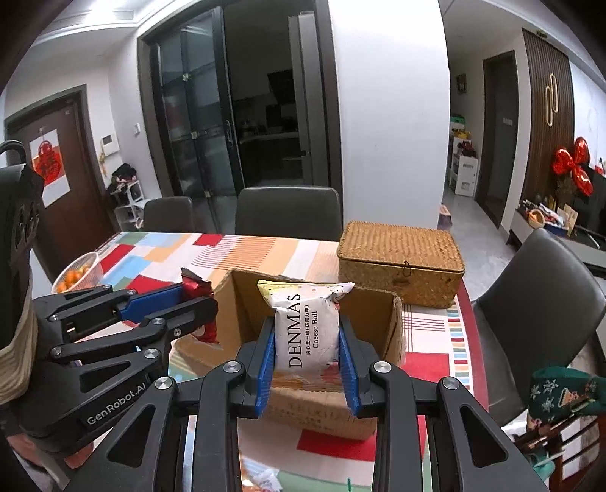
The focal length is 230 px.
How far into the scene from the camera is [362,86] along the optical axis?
3.035 ft

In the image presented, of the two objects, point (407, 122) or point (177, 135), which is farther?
point (177, 135)

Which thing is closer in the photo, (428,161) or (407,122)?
(407,122)

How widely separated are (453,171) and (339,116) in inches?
109.08

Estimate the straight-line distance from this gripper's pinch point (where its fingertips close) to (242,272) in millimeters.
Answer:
210

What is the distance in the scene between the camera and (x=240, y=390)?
0.07m

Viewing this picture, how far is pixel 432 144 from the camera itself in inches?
39.32

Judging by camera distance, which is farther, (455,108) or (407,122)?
(455,108)

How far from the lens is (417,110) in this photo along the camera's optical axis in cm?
91.9

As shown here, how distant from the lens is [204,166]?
5.275 feet

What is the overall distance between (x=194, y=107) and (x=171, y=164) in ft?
1.85

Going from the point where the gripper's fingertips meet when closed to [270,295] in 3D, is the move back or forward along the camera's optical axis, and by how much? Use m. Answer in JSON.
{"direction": "back", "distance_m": 0.023}

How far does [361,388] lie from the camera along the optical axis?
0.216ft

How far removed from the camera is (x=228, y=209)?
1.80 m

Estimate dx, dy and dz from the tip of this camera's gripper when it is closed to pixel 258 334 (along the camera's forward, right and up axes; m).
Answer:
(0.270, -0.088, -0.096)

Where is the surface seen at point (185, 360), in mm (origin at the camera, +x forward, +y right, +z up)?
(221, -136, -112)

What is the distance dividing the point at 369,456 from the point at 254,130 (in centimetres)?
371.7

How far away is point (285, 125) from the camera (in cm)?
293.6

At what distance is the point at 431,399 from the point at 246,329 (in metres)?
0.35

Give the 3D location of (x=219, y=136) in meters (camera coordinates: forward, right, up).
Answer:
(1.421, -0.623, 0.892)

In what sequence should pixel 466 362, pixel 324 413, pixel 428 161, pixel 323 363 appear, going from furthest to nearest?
pixel 428 161
pixel 466 362
pixel 324 413
pixel 323 363

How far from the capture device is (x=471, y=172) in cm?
253.6

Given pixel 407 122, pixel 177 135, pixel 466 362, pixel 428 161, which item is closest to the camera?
pixel 466 362

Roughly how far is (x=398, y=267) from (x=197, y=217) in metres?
1.98

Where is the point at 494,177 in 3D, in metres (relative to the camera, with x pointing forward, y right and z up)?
(2.119, 2.400, 1.062)

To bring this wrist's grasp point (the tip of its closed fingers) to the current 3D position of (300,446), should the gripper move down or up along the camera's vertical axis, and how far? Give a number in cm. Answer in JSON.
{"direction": "down", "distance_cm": 21.4}

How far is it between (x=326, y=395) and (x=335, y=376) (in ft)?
0.31
